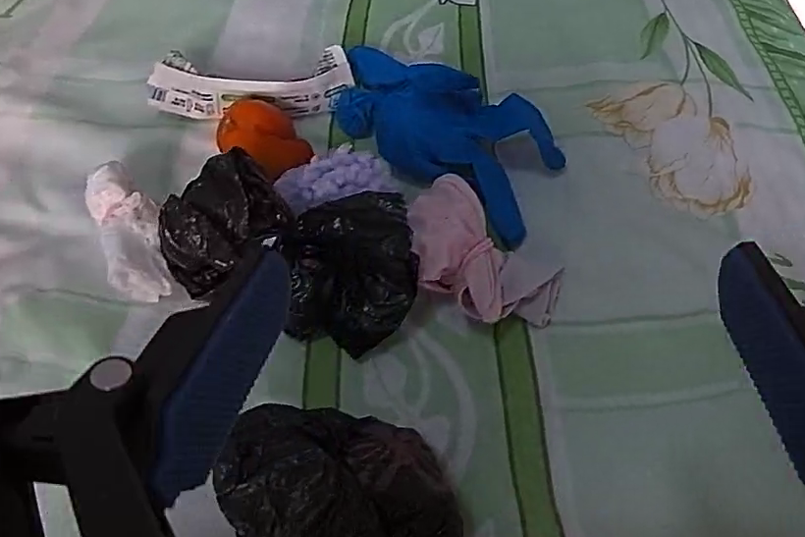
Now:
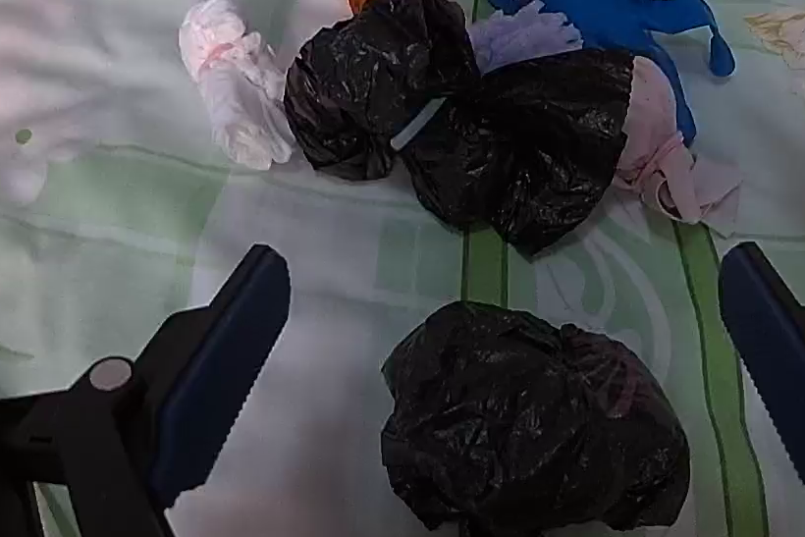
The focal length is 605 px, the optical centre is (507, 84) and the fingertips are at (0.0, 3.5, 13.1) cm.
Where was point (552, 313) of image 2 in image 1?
[371, 404]
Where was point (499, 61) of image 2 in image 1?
[315, 201]
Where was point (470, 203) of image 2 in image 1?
[302, 320]
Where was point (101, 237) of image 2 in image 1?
[42, 361]
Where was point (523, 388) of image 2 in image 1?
[295, 468]
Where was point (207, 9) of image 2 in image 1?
[97, 177]
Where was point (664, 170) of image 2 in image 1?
[467, 277]
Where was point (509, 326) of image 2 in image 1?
[299, 422]
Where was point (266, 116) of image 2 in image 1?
[149, 260]
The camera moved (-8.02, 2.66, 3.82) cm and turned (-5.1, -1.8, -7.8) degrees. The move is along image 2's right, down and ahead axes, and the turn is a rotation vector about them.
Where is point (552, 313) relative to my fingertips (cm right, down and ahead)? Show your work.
Match in image 1: (371, 404)
Lens distortion: too large to triangulate
Depth ≈ 19.9 cm
Right of the camera ≈ 1.6 cm
Down from the camera ≈ 8.0 cm
Offset = (right, down, depth) − fingertips = (1.6, 8.0, 19.9) − (0.0, 3.5, 13.1) = (1.6, 4.5, 6.8) cm
Is that point where the fingertips would close? no
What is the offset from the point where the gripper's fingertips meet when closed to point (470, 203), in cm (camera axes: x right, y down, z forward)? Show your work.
Match in image 1: (302, 320)
Lens distortion: too large to triangulate
Depth ≈ 20.9 cm
Right of the camera = (x − centre x) × depth / focal length = (470 − 507) × 20.9 / 605 = -1.3 cm
Down from the camera = (y − centre y) × depth / focal length = (203 − 84) × 20.9 / 605 = 4.1 cm
Offset = (right, down, depth) − fingertips = (-1.3, 4.1, 20.9) − (0.0, 3.5, 13.1) = (-1.3, 0.6, 7.8) cm
Is that point where the fingertips would close? no
